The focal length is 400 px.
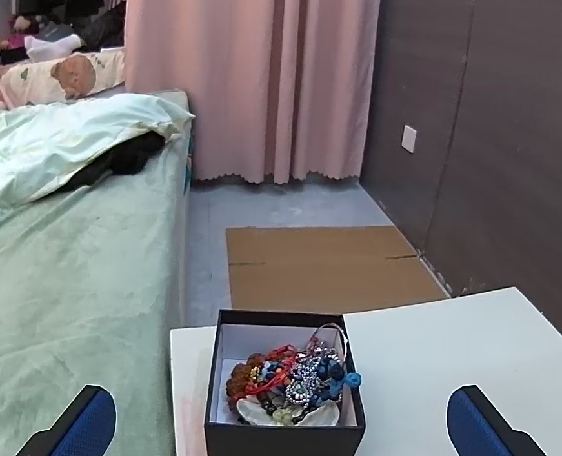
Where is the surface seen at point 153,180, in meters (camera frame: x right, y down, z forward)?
(-0.242, -0.095, 0.731)

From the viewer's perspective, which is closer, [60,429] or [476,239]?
[60,429]

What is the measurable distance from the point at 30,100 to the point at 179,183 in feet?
4.00

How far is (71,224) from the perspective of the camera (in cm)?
55.6

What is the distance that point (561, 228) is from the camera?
0.73 meters

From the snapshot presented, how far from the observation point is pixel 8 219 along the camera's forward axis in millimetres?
553

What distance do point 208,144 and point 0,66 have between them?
1158mm

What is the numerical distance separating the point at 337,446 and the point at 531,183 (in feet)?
2.85

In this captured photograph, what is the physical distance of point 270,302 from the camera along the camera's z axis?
111.7 centimetres

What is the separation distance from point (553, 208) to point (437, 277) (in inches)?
22.06

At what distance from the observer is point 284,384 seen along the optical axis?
0.27 m

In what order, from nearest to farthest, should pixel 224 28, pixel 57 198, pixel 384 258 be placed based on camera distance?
pixel 57 198 → pixel 384 258 → pixel 224 28

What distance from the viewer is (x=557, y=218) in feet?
2.44

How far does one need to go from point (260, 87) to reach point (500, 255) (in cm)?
110.5

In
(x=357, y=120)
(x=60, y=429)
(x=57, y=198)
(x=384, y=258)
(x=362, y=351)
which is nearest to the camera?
(x=60, y=429)

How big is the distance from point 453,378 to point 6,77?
1968 millimetres

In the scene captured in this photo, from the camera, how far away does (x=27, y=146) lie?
77.5 centimetres

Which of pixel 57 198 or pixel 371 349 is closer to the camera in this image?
pixel 371 349

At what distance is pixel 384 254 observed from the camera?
54.60 inches

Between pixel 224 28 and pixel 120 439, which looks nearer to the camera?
pixel 120 439

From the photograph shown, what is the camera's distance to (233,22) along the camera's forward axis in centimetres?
146.4

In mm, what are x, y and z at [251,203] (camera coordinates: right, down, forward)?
(-123, -105, 1689)

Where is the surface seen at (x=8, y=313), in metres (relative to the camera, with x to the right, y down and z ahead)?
(-0.310, 0.088, 0.366)
